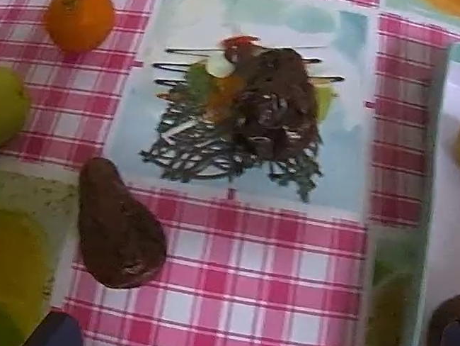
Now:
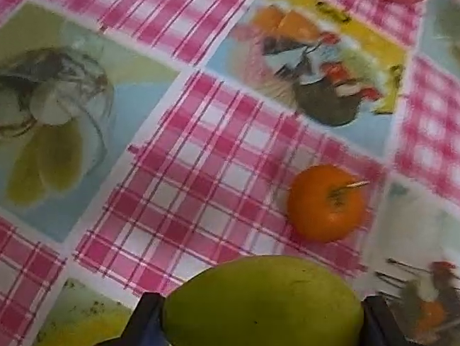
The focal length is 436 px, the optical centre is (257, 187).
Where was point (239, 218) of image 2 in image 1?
[22, 60]
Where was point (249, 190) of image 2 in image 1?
[30, 37]
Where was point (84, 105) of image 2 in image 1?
out of view
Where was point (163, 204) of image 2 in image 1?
out of view
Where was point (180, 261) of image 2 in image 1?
out of view
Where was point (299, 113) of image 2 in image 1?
out of view
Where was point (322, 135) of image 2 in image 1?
out of view
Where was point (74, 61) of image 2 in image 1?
out of view
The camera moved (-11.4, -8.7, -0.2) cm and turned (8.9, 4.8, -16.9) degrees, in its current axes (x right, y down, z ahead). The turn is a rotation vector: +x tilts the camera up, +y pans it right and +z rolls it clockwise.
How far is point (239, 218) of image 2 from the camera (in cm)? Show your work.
Match in image 1: (22, 60)
Lens distortion: too large to triangulate
Estimated depth ≈ 20.4 cm
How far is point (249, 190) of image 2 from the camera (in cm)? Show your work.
Match in image 1: (30, 37)
Lens distortion: too large to triangulate
Estimated depth ≈ 21.2 cm
